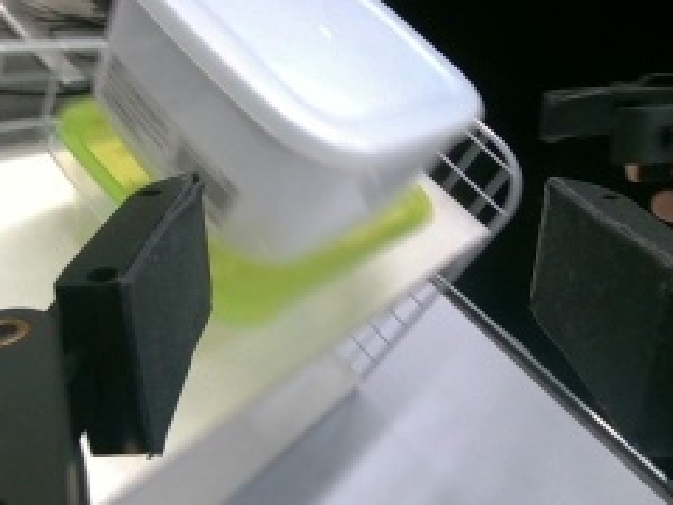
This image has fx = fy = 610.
Question: camera to the tub at <281, 79> distance pls
I need it in mm.
Answer: approx. 187 millimeters

Question: From the camera, how far is the surface at <37, 408> (mm)?
Answer: approx. 61 millimeters

Question: Give me the range from the camera to the surface at <312, 301>. I need it in mm.
Answer: approx. 277 millimeters

Question: State how much farther from the camera the surface at <522, 40> is than the surface at <643, 332>. I need it in mm.
Answer: approx. 1006 millimeters

Question: The tub at <281, 79> is how far from the surface at <96, 405> (mm)?
Answer: approx. 131 millimeters

